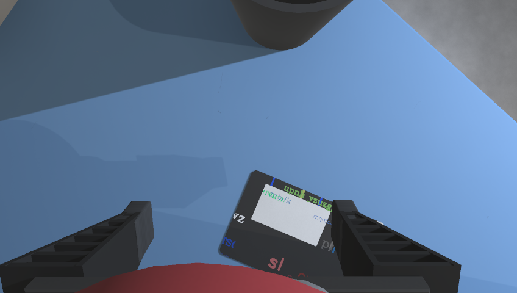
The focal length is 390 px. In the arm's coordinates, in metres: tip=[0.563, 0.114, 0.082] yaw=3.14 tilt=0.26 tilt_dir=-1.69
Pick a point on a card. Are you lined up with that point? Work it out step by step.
Card: at (282, 230)
Spot straight below the gripper: (246, 194)
Offset right in the image ≈ 0.022 m
Offset up in the image ≈ -0.021 m
Image right, in the arm's axes = (cos(yaw), sin(yaw)) = (cos(3.14), sin(3.14)) = (-1.000, 0.002)
Image up, in the arm's axes = (-sin(yaw), cos(yaw)) = (-0.002, -1.000)
Move = offset right * image right + offset up * image up = 0.022 * (-1.000, 0.002) + (-0.021) * (-0.002, -1.000) = (-0.022, 0.021) m
New position = tip + move = (0.563, 0.114) + (-0.022, 0.021) = (0.541, 0.135) m
Length of the move = sqrt((-0.022)^2 + 0.021^2) = 0.030 m
Lined up (within 0.02 m)? 0.030 >= 0.02, so no
